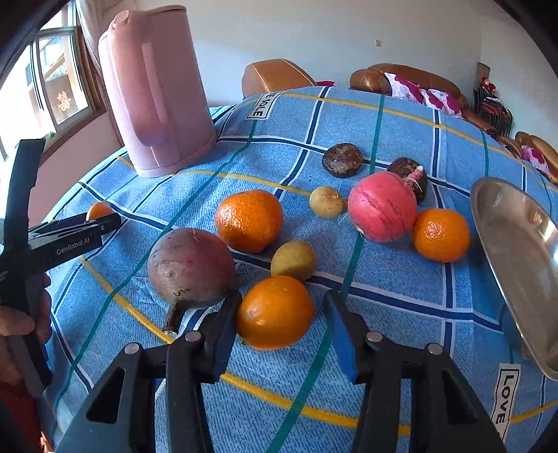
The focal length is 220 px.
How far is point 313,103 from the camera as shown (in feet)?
0.774

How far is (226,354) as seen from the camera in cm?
7.7

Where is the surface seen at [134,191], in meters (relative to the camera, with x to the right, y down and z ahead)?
(-0.194, -0.064, 0.229)

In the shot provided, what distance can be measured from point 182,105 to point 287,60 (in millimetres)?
1241

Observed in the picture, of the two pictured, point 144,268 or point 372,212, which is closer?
point 372,212

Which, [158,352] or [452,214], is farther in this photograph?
[452,214]

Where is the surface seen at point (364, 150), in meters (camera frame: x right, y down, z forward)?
(0.097, -0.104, 0.219)

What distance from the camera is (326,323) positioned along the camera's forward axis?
4.56 inches

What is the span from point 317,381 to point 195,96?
313mm

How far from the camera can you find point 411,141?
0.660 ft

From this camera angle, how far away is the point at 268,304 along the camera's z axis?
93 millimetres

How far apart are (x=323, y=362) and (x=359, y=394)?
0.028m

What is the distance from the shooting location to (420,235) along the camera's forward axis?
124 mm

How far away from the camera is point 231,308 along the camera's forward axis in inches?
3.76

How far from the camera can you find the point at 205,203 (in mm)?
192

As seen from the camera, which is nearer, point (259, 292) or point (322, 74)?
point (259, 292)

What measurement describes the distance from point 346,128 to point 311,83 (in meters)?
0.972
